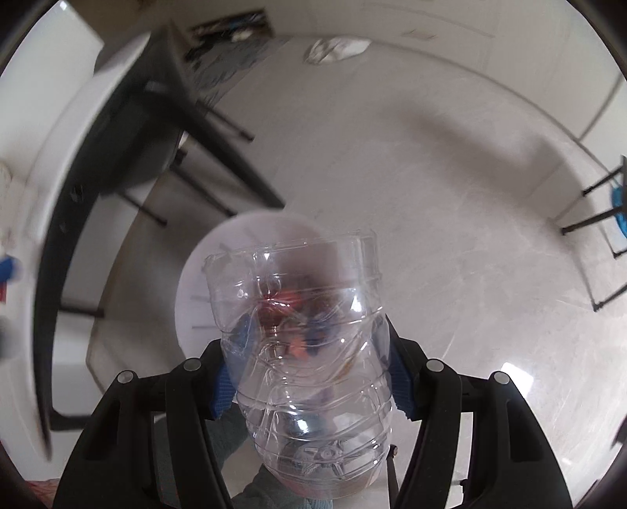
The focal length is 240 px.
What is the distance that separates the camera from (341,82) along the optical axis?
101.6 centimetres

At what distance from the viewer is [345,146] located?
2.963 feet

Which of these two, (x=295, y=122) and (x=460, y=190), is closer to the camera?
(x=460, y=190)

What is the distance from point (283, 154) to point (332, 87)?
49.4 cm

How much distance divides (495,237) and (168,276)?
4.392ft

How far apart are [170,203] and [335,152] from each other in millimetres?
831

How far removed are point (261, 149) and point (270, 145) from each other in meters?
0.042

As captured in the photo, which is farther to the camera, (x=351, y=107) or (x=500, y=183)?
(x=351, y=107)

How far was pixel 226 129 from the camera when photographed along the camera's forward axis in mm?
1065

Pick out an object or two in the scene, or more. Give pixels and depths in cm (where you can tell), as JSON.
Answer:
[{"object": "bin", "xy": [196, 298], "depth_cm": 31.9}, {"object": "bottle", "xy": [310, 372]}]

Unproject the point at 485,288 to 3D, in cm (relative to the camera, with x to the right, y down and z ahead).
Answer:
(58.5, 10.3, 66.5)

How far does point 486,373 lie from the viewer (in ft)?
1.939

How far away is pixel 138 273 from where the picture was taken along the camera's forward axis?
0.982 m

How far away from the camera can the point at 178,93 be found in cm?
33.3

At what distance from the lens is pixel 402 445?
0.589 m

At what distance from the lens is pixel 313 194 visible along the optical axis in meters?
0.875

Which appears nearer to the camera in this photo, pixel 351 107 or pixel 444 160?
pixel 444 160

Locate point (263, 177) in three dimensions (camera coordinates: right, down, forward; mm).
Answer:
(-205, -334, 944)
